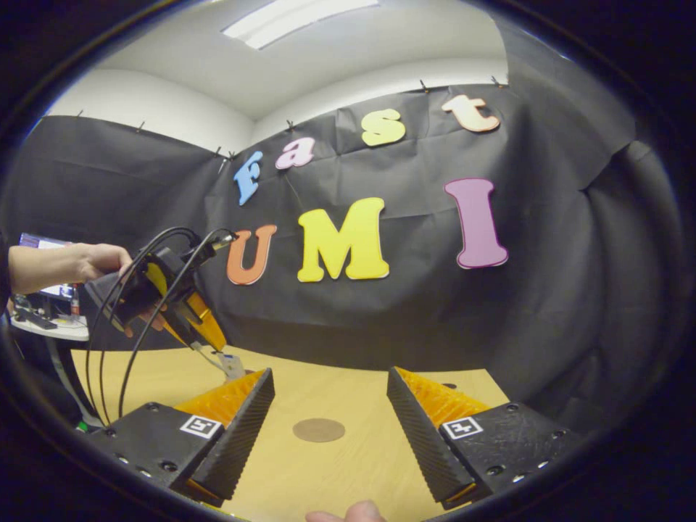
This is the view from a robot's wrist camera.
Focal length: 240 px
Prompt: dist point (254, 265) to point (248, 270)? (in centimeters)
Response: Somewhere around 4.7 centimeters.

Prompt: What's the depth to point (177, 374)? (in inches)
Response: Roughly 19.8 inches.

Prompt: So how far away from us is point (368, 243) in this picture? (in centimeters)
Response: Estimated at 77.7 centimeters.

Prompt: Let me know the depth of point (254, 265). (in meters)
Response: Roughly 1.019 meters from the viewpoint.

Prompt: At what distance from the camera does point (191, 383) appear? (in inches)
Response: 18.0 inches, roughly.

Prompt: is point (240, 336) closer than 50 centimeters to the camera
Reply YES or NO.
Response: NO

